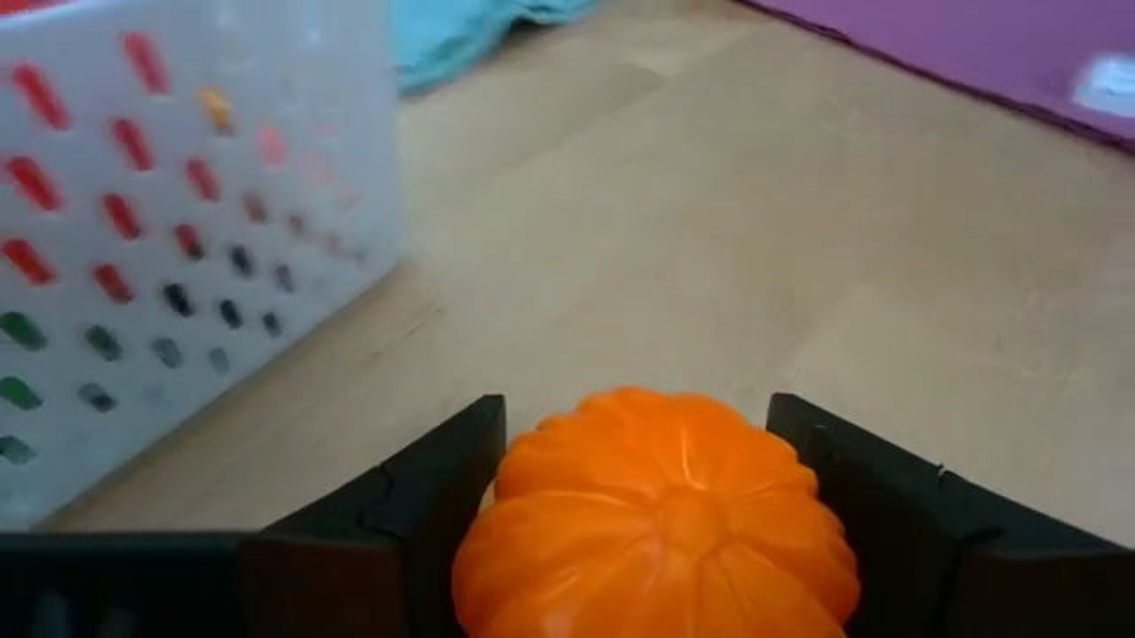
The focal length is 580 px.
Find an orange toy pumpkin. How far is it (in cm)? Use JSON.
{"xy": [657, 532], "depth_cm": 6.3}
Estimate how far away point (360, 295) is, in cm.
12.7
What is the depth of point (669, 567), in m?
0.060
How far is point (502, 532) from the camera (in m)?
0.068
